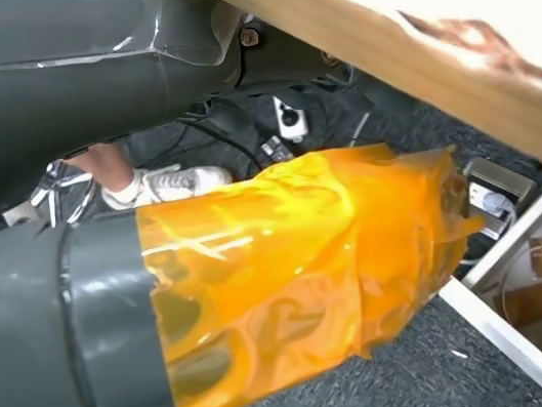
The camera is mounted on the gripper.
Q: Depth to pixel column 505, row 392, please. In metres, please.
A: ~0.630 m
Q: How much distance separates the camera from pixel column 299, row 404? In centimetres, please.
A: ~75.5 cm
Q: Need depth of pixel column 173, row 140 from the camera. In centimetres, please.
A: ~109.2 cm
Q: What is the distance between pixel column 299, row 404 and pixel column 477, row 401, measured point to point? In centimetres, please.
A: ~29.0 cm
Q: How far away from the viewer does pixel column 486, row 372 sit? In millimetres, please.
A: ~649 mm
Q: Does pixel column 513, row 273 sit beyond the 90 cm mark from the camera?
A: No
